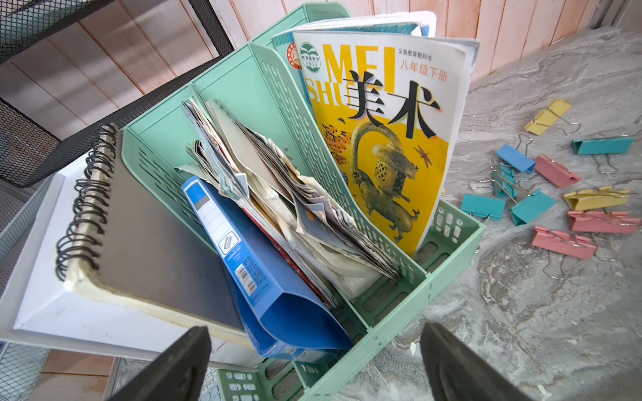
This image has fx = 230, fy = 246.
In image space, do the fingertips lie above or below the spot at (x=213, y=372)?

above

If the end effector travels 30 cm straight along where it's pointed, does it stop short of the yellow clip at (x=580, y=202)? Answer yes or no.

no

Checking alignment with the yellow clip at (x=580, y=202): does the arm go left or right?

right

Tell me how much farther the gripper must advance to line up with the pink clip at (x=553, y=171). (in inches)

9.5 in

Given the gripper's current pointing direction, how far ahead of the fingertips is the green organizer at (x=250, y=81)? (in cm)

24.7 cm

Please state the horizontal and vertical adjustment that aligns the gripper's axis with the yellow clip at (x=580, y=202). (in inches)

right 13.4 in / down 1.5 in

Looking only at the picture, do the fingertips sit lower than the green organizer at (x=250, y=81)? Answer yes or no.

yes

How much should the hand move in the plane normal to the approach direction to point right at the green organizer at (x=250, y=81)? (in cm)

left 7.9 cm / up 9.0 cm

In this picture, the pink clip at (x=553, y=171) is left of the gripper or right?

right

